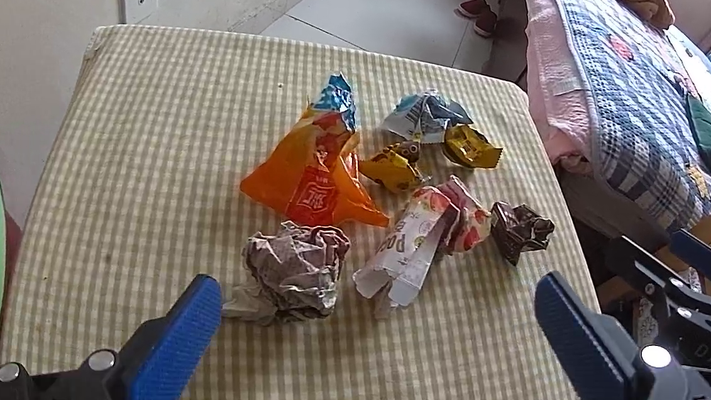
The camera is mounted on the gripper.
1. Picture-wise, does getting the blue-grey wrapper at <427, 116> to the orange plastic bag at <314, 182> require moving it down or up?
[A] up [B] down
B
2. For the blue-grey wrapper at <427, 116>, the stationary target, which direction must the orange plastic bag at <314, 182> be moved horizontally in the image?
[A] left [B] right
B
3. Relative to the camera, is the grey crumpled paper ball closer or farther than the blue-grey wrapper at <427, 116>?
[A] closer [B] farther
A
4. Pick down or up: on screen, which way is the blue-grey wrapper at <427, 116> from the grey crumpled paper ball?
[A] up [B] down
A
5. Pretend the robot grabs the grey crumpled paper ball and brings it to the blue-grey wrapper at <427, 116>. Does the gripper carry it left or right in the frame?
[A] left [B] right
B
